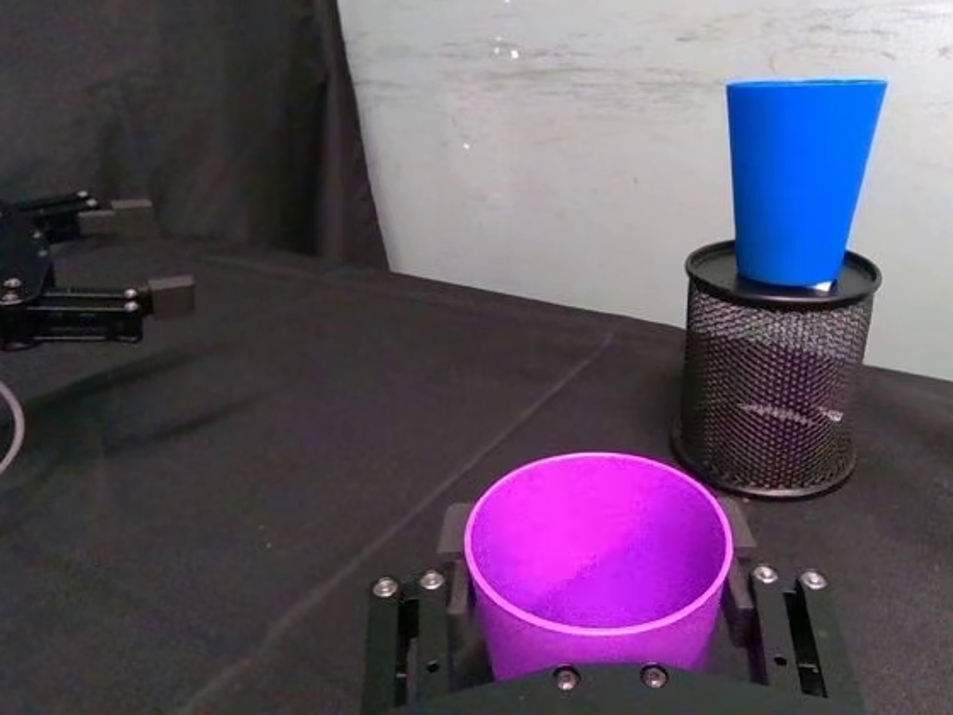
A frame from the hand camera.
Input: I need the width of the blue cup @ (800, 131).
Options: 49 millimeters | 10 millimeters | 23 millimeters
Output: 49 millimeters
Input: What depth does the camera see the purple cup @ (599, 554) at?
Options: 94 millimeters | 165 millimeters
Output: 165 millimeters
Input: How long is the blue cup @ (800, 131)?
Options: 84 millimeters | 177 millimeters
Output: 84 millimeters
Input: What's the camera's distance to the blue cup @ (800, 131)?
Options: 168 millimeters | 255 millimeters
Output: 255 millimeters
